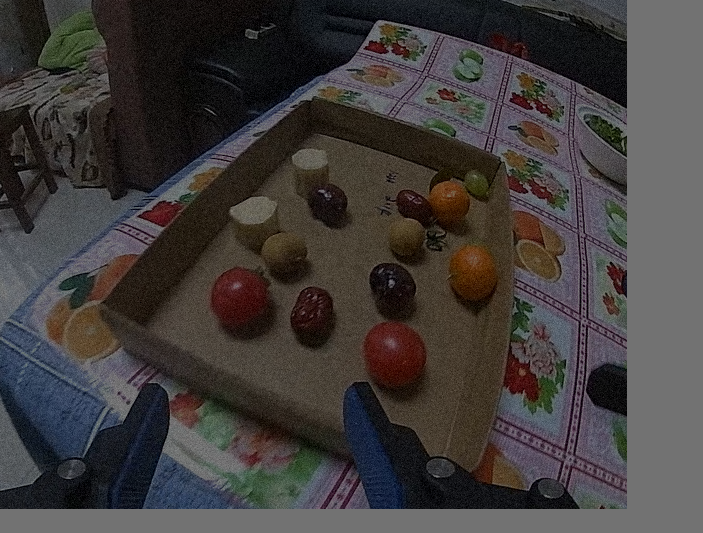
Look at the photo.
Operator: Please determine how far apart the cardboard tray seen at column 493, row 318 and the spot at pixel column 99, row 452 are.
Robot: 8.8 in
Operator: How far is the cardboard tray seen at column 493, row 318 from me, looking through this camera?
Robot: 8.9 in
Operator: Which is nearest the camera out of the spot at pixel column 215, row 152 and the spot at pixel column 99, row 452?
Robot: the spot at pixel column 99, row 452
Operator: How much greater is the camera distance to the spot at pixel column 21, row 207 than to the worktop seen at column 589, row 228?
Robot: 38.5 in
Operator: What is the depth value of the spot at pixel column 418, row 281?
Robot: 10.4 in
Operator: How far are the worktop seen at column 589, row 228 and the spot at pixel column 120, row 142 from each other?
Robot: 61.2 in
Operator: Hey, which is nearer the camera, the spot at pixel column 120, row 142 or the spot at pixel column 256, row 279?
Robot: the spot at pixel column 256, row 279
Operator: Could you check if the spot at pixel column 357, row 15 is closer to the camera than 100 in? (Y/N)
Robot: Y
